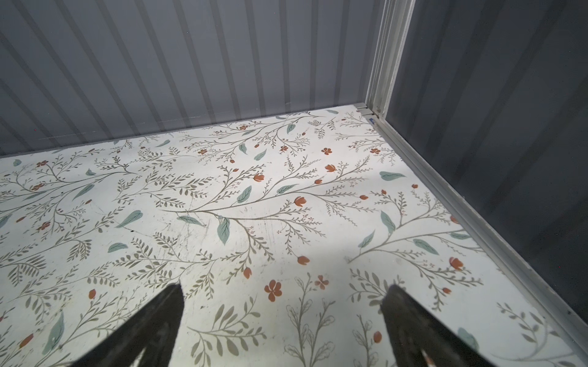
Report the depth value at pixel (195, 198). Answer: 0.283 meters
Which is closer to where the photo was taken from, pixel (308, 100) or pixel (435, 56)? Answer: Pixel (435, 56)
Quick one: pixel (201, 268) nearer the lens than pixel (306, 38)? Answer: Yes
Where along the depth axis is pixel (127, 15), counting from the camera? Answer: 0.331 meters
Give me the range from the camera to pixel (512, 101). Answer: 0.225 meters
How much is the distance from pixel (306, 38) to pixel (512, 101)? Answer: 0.312 meters
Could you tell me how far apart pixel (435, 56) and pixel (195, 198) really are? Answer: 0.408 meters
